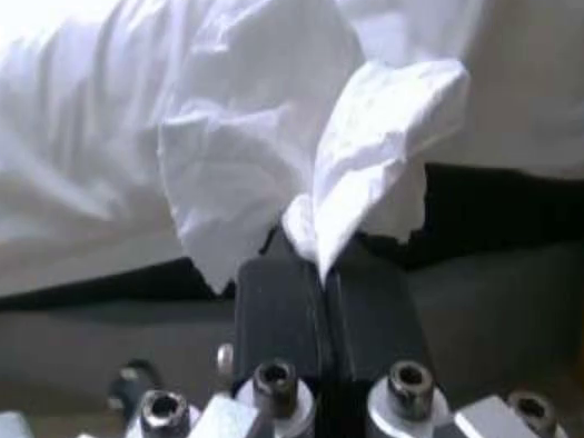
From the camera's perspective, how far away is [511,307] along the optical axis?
81.9 cm

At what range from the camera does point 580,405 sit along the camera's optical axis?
2.563 ft

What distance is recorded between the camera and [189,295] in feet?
2.533

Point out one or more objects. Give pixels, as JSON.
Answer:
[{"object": "tissue", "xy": [283, 125]}]

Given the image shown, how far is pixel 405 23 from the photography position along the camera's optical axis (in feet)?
1.852

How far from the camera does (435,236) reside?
74.7 cm

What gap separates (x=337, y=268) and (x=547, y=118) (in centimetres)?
62.7

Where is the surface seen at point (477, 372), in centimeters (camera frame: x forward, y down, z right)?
(85.6, 18.2, 29.0)

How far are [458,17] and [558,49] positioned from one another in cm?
15.1

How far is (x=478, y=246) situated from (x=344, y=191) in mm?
689

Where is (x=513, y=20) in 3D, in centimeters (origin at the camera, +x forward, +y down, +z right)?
(62.4, -16.7, 24.7)

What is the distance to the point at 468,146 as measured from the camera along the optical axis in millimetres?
691

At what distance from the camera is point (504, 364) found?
0.838m

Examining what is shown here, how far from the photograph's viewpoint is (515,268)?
788mm
